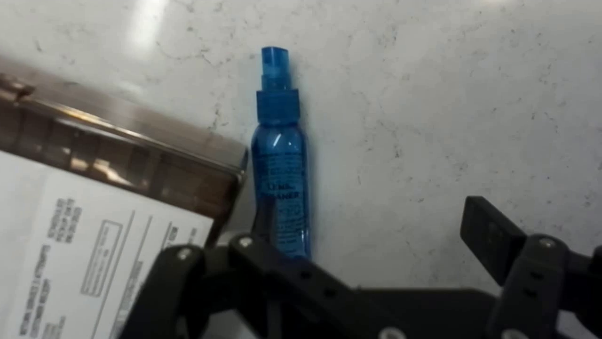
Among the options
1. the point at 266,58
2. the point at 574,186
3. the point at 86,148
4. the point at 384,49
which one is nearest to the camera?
the point at 86,148

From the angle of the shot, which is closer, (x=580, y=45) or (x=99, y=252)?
(x=99, y=252)

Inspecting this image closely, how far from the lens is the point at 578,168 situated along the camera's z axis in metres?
0.235

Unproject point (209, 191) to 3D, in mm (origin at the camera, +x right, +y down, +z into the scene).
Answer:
(-38, 8, 138)

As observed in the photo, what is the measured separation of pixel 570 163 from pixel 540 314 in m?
0.206

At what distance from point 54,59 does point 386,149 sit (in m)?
0.192

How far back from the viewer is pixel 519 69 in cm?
21.2

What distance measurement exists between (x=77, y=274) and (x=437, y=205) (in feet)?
0.667

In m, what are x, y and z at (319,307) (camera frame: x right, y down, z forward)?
(0.004, 0.032, 0.080)

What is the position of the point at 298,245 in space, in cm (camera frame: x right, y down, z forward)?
(-0.3, 4.5, 20.6)

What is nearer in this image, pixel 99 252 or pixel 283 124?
pixel 99 252

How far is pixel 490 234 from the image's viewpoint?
0.136m

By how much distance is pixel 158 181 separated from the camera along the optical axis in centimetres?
13.4

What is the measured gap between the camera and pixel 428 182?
0.226 m

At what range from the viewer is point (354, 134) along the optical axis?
21.2 cm

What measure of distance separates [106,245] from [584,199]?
29.4 centimetres

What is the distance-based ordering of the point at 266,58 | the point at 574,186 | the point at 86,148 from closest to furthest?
the point at 86,148, the point at 266,58, the point at 574,186

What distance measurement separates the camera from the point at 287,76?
0.598 ft

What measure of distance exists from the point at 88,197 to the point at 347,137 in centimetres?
13.9

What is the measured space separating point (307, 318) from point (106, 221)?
9.5 cm

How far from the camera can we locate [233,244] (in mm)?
113

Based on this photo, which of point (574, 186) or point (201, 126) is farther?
point (574, 186)

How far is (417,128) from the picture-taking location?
0.705 feet
